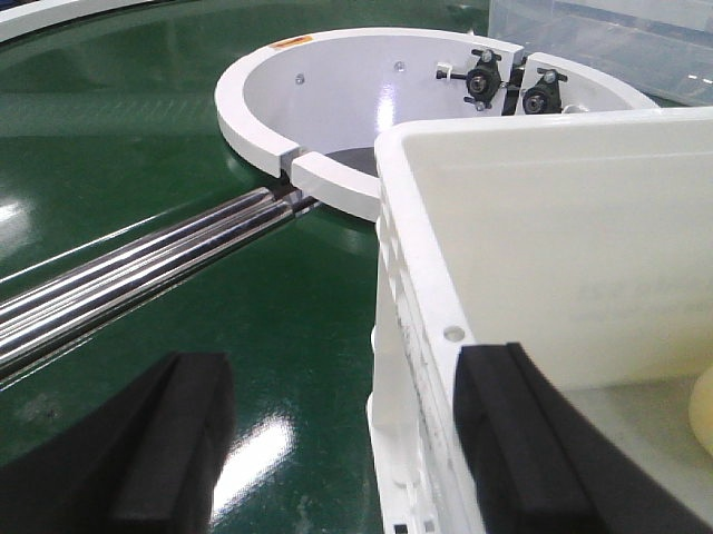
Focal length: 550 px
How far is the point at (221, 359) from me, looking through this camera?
In this image, the depth of the point at (221, 359) is roughly 10.7 centimetres.

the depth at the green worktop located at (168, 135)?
The photo places the green worktop located at (168, 135) at a depth of 78.0 centimetres.

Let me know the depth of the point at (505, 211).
Relative to the camera, the point at (505, 211) sits at a depth of 30.2 centimetres.

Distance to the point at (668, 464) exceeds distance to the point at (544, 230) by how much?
With the point at (544, 230) set to zero depth, the point at (668, 464) sits at 5.9 centimetres.

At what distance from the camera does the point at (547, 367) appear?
The photo places the point at (547, 367) at a depth of 38.8 centimetres.

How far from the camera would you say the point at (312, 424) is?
The photo places the point at (312, 424) at a depth of 40.9 centimetres.

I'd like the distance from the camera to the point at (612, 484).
The depth of the point at (612, 484) is 7.2 centimetres.

